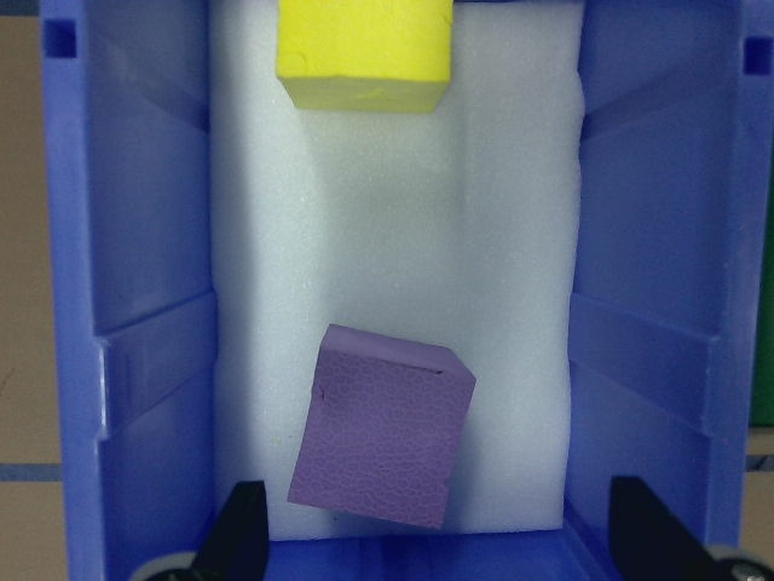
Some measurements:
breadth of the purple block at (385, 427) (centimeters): 6
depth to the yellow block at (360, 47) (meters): 0.20
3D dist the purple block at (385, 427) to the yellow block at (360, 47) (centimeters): 14
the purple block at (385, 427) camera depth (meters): 0.21
